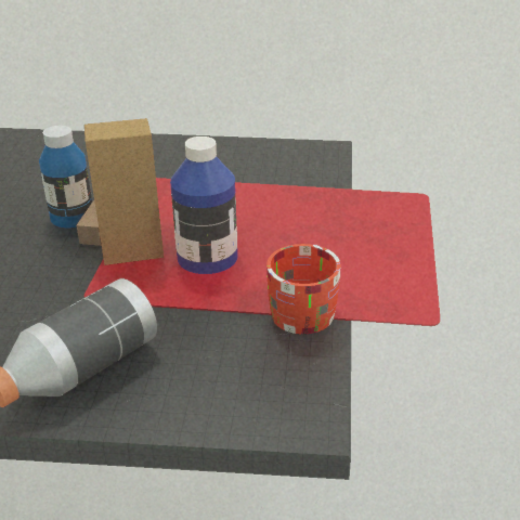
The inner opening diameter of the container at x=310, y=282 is 0.062 metres.
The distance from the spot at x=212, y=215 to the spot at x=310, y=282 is 0.118 metres.
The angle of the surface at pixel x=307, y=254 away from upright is 0°.
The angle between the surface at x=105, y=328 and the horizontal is 50°.
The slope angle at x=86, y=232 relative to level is 89°.
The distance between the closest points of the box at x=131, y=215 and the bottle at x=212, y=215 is 0.014 metres.
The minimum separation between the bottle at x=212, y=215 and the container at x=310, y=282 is 0.074 metres.
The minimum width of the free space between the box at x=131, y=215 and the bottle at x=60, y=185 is 0.056 metres.
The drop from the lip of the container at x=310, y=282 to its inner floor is 0.056 metres.
